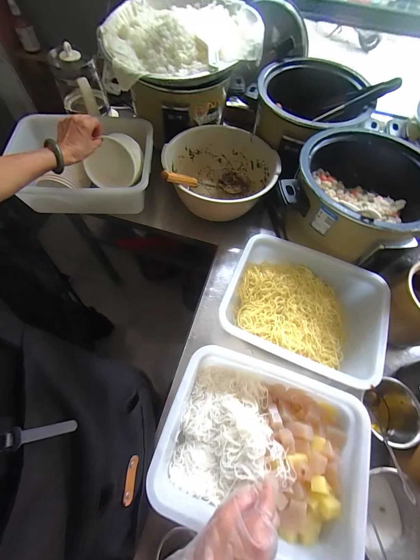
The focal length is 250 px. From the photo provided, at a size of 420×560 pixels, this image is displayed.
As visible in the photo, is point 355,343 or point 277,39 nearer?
point 355,343

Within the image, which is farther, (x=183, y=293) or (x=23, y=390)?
(x=183, y=293)

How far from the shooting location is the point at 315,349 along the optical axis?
22.63 inches

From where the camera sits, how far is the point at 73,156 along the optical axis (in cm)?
55.1

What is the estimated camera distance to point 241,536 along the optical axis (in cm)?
29.0

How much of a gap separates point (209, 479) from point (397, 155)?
0.86 m

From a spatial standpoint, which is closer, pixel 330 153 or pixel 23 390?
pixel 23 390

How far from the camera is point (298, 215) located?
1.999 ft

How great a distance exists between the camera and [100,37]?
0.61 meters

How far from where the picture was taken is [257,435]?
0.47 meters

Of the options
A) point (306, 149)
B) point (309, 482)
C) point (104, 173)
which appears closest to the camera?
point (309, 482)

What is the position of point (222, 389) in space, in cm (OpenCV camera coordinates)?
(2.5, 21.9, 50.8)

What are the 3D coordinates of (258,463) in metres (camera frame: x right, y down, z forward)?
(0.083, 0.315, 0.438)

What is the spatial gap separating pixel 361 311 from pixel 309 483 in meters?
0.38

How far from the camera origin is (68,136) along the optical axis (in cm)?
53.7

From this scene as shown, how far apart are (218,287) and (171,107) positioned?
1.727 ft

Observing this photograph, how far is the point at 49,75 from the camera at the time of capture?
1.04m

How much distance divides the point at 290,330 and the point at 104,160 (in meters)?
0.67

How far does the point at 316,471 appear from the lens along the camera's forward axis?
1.410 feet

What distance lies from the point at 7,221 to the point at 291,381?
1.03 m

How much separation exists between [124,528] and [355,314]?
1.983 ft

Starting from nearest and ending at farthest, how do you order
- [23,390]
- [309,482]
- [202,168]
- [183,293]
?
[23,390], [309,482], [202,168], [183,293]

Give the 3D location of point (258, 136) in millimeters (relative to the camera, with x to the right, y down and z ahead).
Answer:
(158, -466, 823)
